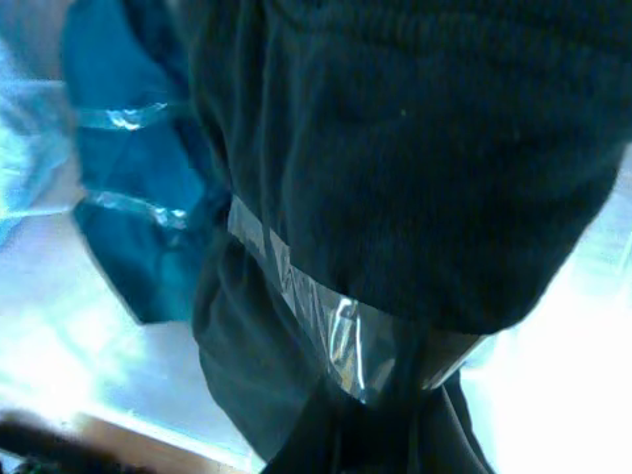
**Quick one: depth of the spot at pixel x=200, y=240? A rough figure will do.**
About 0.30 m

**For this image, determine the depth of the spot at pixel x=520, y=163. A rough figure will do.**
About 0.08 m

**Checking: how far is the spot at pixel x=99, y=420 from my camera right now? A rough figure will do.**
About 0.48 m

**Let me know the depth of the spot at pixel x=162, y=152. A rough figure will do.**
About 0.28 m

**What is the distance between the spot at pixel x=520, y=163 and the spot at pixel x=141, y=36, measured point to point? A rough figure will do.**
About 0.26 m

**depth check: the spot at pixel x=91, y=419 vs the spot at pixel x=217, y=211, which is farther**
The spot at pixel x=91, y=419

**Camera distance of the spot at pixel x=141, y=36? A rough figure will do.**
About 0.27 m

